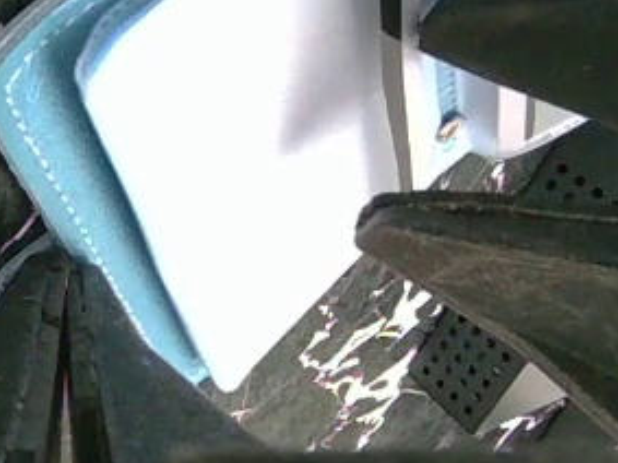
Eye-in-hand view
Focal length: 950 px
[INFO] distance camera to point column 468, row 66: 17 cm
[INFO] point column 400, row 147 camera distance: 19 cm
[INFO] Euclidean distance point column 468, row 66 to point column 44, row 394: 10 cm
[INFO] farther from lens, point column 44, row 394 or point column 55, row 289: point column 55, row 289
